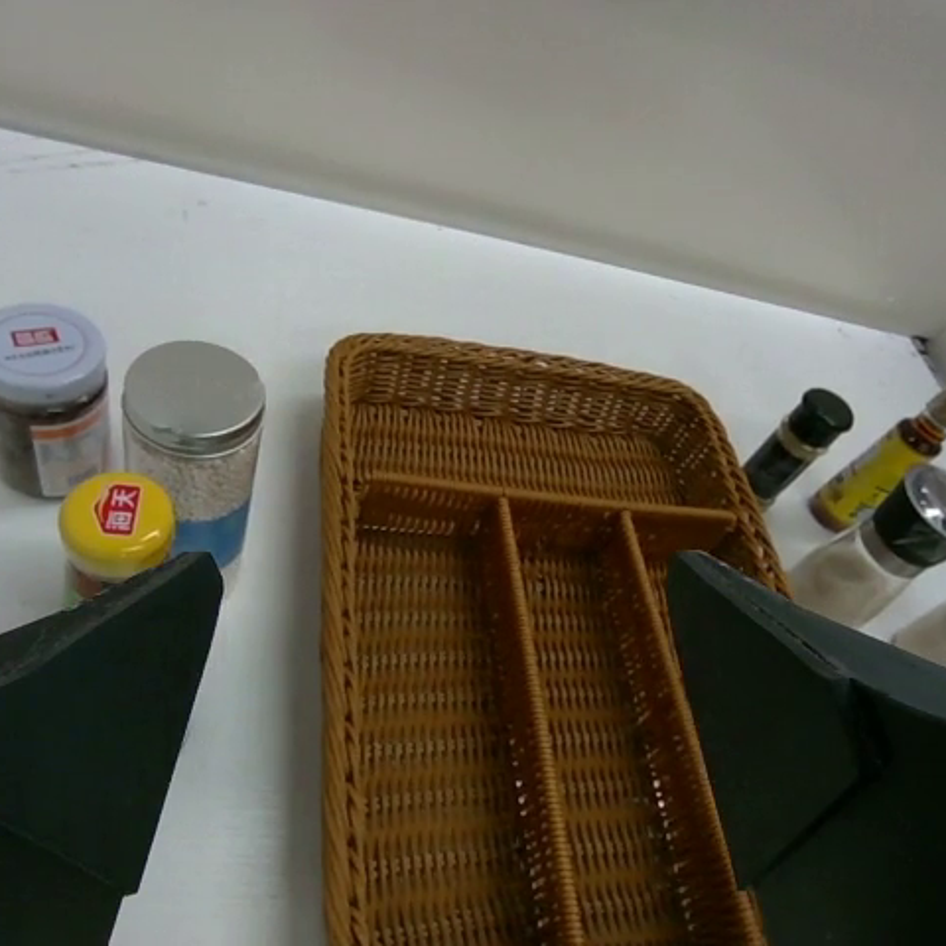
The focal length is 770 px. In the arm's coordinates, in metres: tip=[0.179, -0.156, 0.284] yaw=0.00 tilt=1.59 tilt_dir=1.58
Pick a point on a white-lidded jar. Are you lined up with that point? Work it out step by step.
White-lidded jar: at (192, 393)
Going straight down, the gripper lands at: (256, 893)
Error right in the image ≈ -0.073 m
Error up in the image ≈ 0.156 m
Image right, in the arm's axes = (cos(yaw), sin(yaw)) = (cos(0.00), sin(0.00)) = (1.000, 0.000)
Image up, in the arm's axes = (-sin(yaw), cos(yaw)) = (0.000, 1.000)
Move = error right · image right + error up · image up = -0.073 · (1.000, 0.000) + 0.156 · (0.000, 1.000) = (-0.073, 0.156) m
New position = tip + move = (0.179, -0.156) + (-0.073, 0.156) = (0.106, 0.000) m
Distance to move = √((-0.073)² + 0.156²) = 0.172 m
Lined up (within 0.02 m)? 0.172 ≥ 0.02, so no
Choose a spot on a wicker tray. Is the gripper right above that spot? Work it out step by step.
Wicker tray: at (521, 793)
Going straight down, the gripper lands at: (256, 893)
Error right in the image ≈ 0.124 m
Error up in the image ≈ 0.052 m
Image right, in the arm's axes = (cos(yaw), sin(yaw)) = (cos(0.00), sin(0.00)) = (1.000, 0.000)
Image up, in the arm's axes = (-sin(yaw), cos(yaw)) = (0.000, 1.000)
Move = error right · image right + error up · image up = 0.124 · (1.000, 0.000) + 0.052 · (0.000, 1.000) = (0.124, 0.052) m
New position = tip + move = (0.179, -0.156) + (0.124, 0.052) = (0.303, -0.104) m
Distance to move = √(0.124² + 0.052²) = 0.134 m
Lined up (within 0.02 m)? 0.134 ≥ 0.02, so no
